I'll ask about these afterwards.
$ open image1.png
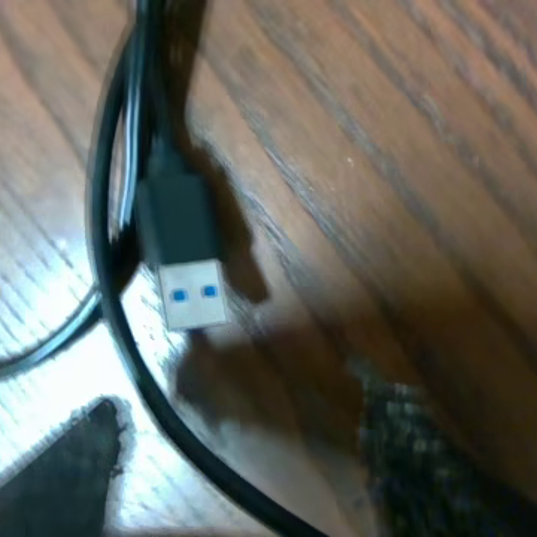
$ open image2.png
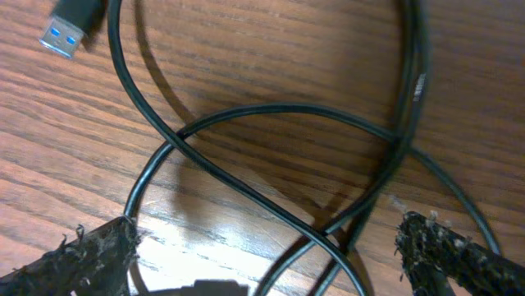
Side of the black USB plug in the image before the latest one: left.
